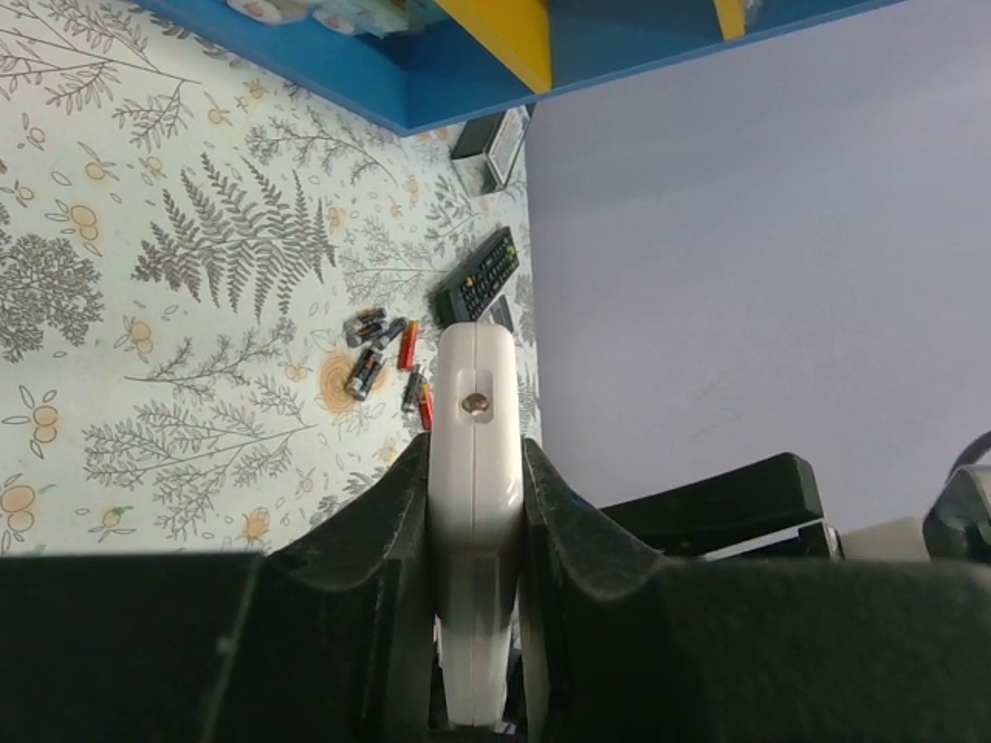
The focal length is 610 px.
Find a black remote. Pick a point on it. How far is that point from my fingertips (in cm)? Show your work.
Where the fingertips would meet: pixel (477, 450), depth ≈ 14.9 cm
Black remote: pixel (477, 276), depth ≈ 58.4 cm
Forward = object depth - fingertip depth = 58.4 - 14.9 = 43.5 cm
Right of the fingertips ≈ -0.4 cm
Down from the fingertips ≈ -11.5 cm
Distance = sqrt(forward^2 + right^2 + down^2) = sqrt(43.5^2 + (-0.4)^2 + (-11.5)^2) = 45.0 cm
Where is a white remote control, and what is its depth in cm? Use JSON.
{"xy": [473, 387], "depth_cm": 11.6}
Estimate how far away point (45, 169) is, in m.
0.272
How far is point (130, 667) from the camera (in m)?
0.030
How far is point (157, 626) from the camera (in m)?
0.031
